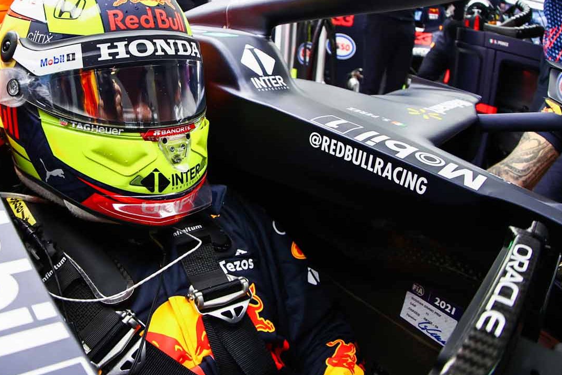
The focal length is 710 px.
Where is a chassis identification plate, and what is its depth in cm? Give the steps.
Position in the image: (429, 316)
Opposite edges: (405, 296), (451, 332)
Size in the image = sqrt((451 - 405)^2 + (332 - 296)^2) = 58 px
True size ≈ 6.8 cm
Distance = focal length * true size / size in the image = 710 * 6.8 / 58 = 83.2 cm
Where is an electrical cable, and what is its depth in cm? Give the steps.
Position in the image: (138, 283)
Opposite edges: (54, 297), (203, 245)
Size in the image = sqrt((203 - 54)^2 + (297 - 245)^2) = 158 px
True size ≈ 17.0 cm
Distance = focal length * true size / size in the image = 710 * 17.0 / 158 = 76.4 cm
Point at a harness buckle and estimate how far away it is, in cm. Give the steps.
Position in the image: (120, 348)
Opposite edges: (105, 374), (136, 317)
Size in the image = sqrt((136 - 105)^2 + (374 - 317)^2) = 65 px
True size ≈ 6.7 cm
Distance = focal length * true size / size in the image = 710 * 6.7 / 65 = 73.2 cm
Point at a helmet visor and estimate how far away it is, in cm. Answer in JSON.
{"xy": [112, 93], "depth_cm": 79.8}
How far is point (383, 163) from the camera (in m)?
0.792
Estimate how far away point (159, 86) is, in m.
0.819
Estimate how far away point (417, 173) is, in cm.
76.3
